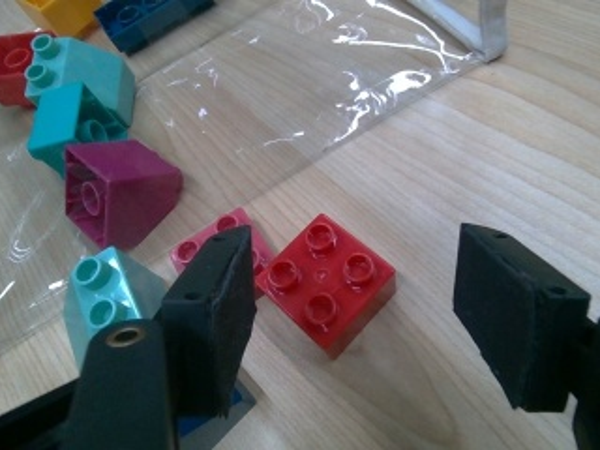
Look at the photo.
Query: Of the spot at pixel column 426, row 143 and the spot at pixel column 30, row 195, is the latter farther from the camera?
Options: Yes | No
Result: Yes
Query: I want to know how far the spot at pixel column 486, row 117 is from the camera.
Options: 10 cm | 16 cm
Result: 16 cm
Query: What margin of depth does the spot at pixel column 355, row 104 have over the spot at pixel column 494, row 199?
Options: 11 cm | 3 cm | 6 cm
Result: 3 cm
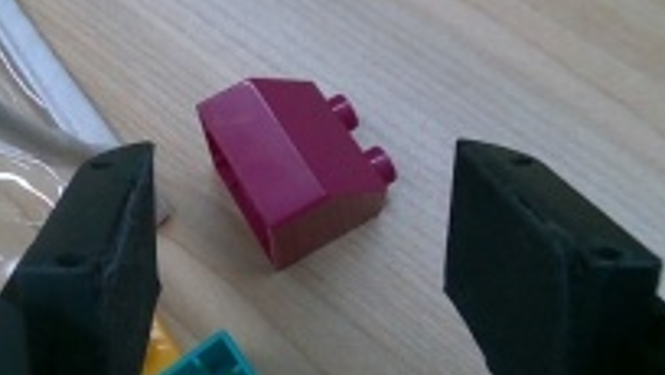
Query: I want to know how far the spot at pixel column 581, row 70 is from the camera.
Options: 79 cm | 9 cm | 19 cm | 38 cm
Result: 19 cm
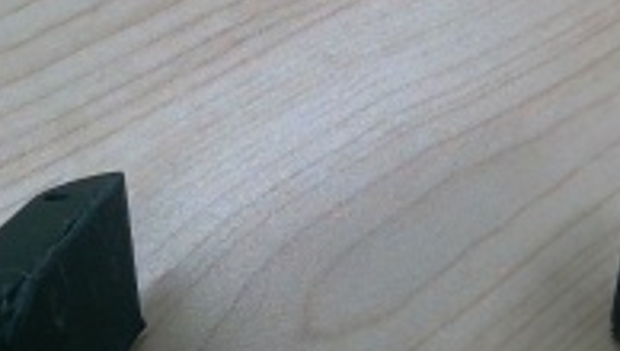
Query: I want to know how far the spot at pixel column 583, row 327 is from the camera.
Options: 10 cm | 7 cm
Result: 10 cm
